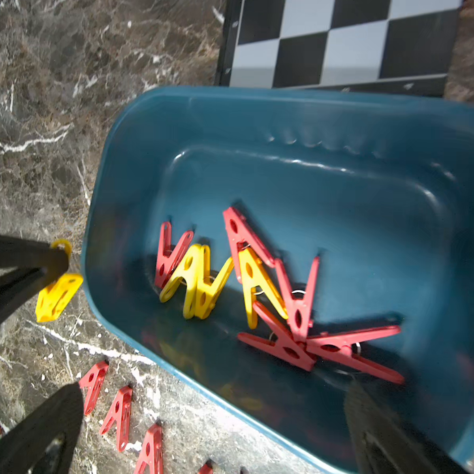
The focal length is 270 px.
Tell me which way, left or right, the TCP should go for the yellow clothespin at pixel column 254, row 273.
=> Right.
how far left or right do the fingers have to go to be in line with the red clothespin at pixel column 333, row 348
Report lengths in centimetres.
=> 8.0 cm right.
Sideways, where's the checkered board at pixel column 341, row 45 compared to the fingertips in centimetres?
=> 7.8 cm right.
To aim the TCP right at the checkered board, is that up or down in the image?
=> Up.
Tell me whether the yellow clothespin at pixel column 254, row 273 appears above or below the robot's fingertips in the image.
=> Above.
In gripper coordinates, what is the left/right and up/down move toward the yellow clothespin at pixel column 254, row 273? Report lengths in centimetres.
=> 3.0 cm right; 2.0 cm down.
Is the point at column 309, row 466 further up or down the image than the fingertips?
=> Down.
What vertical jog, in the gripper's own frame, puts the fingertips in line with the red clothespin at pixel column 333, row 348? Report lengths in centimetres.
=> 4.9 cm down.
